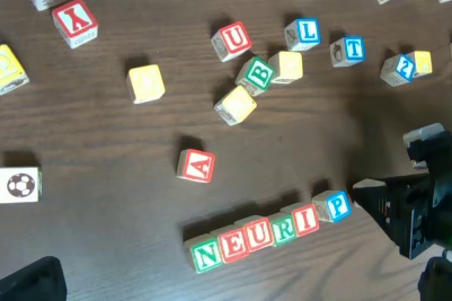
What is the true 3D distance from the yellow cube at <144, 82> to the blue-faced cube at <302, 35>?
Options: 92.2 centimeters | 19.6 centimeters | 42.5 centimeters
19.6 centimeters
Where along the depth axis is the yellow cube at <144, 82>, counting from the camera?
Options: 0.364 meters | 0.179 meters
0.364 meters
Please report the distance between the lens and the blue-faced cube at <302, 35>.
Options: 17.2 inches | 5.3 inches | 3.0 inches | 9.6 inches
17.2 inches
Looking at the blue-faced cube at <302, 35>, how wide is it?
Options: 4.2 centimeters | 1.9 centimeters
4.2 centimeters
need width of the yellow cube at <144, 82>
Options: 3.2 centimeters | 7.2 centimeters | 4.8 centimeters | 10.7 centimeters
3.2 centimeters
